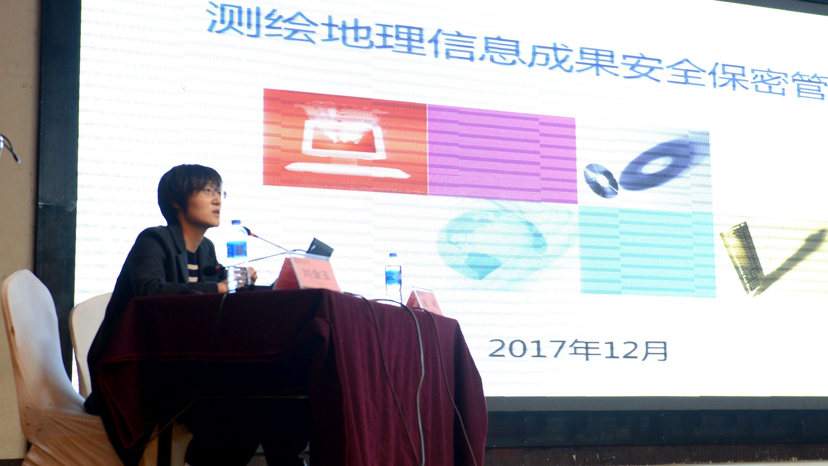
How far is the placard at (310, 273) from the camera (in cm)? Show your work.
Endpoints: (273, 286), (340, 288)
True size ≈ 16.7 cm
Size in the image = √((340 - 273)² + (288 - 286)²) = 67 px
Focal length ≈ 1090 px
Depth = focal length × true size / size in the image = 1090 × 16.7 / 67 = 271.7 cm
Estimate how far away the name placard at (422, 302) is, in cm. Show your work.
Endpoints: (405, 304), (443, 314)
True size ≈ 14.2 cm
Size in the image = √((443 - 405)² + (314 - 304)²) = 39 px
Depth = focal length × true size / size in the image = 1090 × 14.2 / 39 = 396.9 cm
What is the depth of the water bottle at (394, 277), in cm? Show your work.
Endpoints: (393, 252), (393, 300)
True size ≈ 17.3 cm
Size in the image = 300 - 252 = 48 px
Depth = focal length × true size / size in the image = 1090 × 17.3 / 48 = 392.9 cm
